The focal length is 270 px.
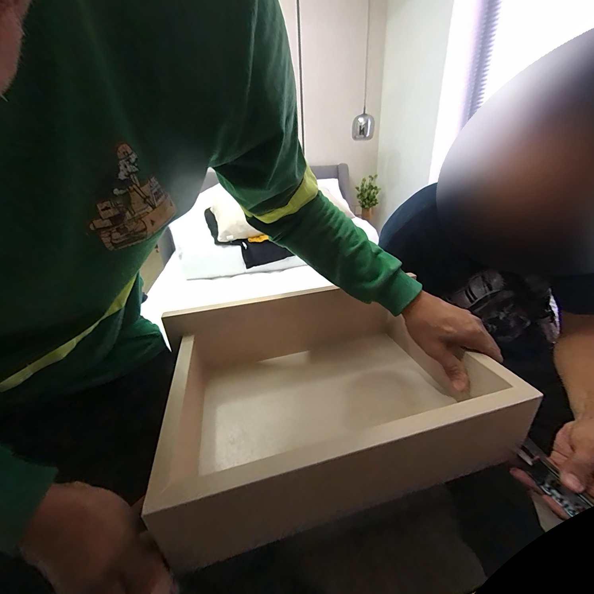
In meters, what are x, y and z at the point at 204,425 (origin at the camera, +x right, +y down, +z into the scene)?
(-0.138, 0.192, 0.400)

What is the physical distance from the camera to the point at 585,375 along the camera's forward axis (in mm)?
397

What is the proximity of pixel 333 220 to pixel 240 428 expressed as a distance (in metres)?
0.338

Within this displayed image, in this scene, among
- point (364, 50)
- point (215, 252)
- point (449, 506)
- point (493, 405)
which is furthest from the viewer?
point (364, 50)

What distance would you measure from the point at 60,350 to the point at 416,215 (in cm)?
62.7

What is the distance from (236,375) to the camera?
19.10 inches

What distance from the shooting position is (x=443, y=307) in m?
0.382

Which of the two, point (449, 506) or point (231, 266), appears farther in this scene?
point (231, 266)

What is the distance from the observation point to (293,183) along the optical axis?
0.321 m

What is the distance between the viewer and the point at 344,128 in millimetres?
2001

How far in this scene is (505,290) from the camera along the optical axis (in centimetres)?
59.6

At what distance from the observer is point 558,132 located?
1.805 feet

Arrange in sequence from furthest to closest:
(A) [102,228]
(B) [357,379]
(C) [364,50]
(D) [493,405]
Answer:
1. (C) [364,50]
2. (B) [357,379]
3. (D) [493,405]
4. (A) [102,228]

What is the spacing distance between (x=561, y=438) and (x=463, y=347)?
0.175 m

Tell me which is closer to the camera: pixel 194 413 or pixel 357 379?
pixel 194 413

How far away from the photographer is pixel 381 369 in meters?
0.490

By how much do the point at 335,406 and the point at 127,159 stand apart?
0.371m

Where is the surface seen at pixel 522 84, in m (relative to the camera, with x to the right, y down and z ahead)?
(0.541, -0.509, 0.643)

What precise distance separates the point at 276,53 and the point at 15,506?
424 mm

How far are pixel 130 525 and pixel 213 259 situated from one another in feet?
4.149

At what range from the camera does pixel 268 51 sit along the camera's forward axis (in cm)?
20.1

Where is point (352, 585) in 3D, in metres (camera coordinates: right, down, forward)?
(0.114, 0.592, 0.550)

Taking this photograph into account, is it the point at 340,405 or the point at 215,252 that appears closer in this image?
the point at 340,405
